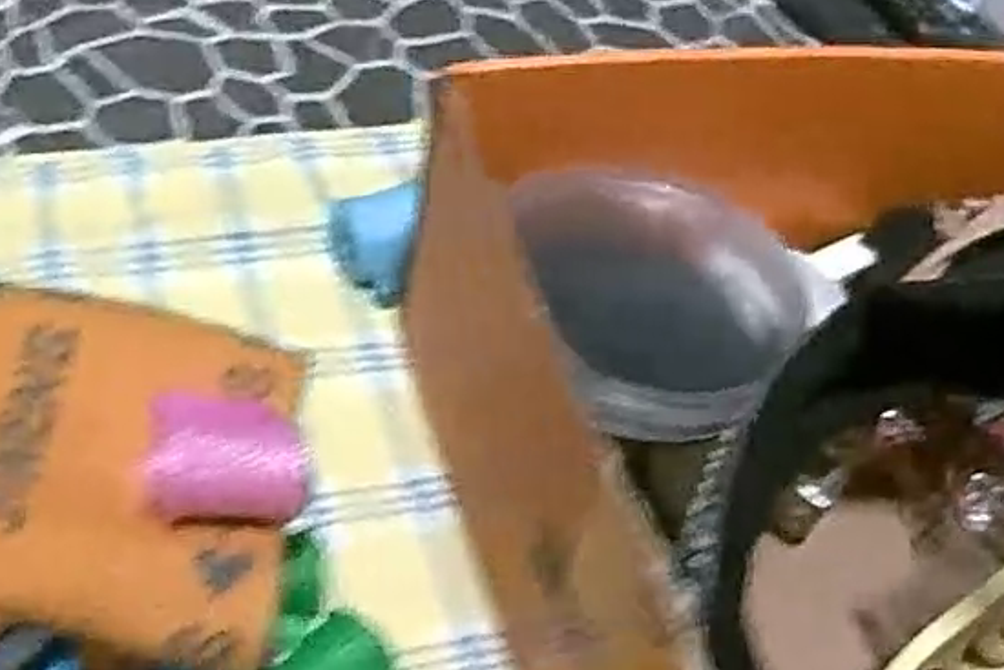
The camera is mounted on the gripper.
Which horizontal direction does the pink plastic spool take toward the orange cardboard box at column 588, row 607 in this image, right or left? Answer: Right.
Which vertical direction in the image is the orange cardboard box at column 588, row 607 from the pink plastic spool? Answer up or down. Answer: Down.
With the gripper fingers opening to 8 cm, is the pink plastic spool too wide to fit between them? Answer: No.
